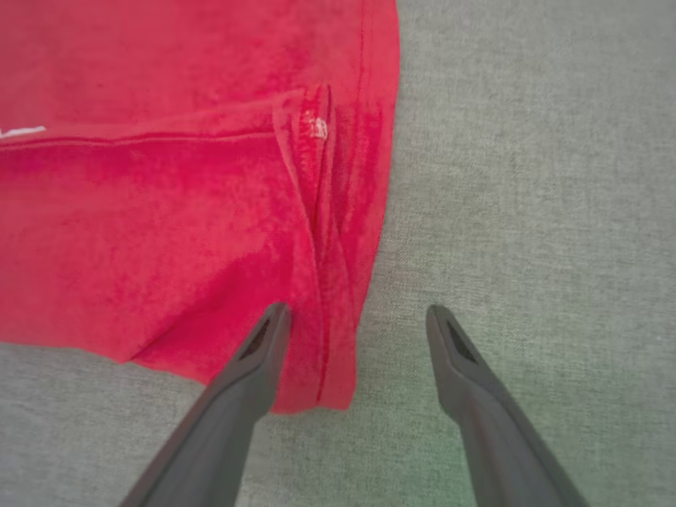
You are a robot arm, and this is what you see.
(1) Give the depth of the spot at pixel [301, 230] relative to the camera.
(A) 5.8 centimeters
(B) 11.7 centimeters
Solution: (B)
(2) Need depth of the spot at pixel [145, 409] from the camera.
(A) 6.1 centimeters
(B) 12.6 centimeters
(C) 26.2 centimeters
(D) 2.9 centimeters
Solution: (B)
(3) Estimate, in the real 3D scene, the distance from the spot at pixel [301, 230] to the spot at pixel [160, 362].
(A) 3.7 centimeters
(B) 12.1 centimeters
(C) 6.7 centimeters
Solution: (C)
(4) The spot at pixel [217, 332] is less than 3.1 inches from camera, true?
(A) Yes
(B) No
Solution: (B)
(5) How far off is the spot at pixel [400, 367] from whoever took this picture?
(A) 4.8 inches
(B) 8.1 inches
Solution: (A)
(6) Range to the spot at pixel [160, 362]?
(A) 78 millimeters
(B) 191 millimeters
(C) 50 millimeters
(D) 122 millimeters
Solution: (D)
